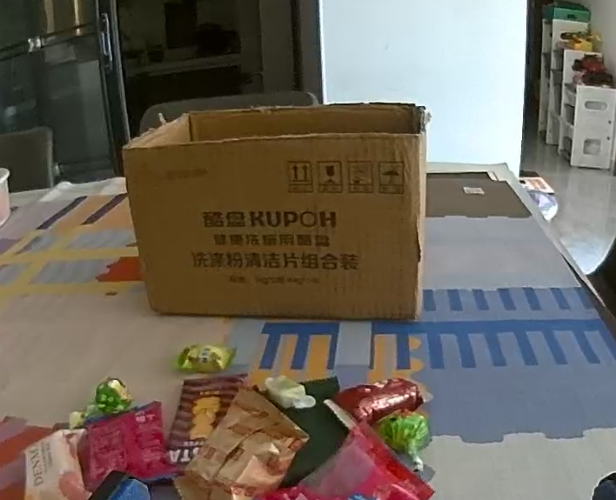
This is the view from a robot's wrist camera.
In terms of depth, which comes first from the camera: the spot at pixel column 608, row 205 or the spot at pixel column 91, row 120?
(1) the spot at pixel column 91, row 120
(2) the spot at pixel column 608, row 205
1
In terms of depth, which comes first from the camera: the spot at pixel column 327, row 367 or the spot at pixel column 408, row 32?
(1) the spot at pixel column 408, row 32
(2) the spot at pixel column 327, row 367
2
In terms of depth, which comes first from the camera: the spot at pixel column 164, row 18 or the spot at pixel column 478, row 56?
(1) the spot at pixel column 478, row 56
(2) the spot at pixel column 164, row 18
1
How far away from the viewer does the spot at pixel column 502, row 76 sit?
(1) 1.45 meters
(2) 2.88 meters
1
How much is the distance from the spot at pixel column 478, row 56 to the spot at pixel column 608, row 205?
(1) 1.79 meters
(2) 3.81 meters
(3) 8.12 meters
1
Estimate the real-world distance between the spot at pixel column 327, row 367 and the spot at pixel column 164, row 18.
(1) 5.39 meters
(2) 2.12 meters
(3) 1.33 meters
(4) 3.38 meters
4
